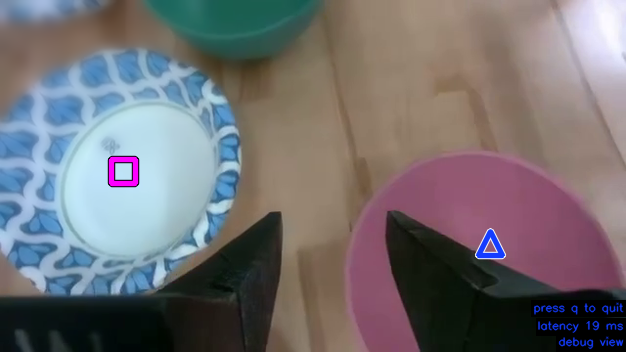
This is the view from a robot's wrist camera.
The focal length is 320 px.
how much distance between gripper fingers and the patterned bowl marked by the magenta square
about 0.231 m
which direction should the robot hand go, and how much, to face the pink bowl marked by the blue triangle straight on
0.117 m to the right, 0.069 m down
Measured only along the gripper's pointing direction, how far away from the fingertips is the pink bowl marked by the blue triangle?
about 0.100 m
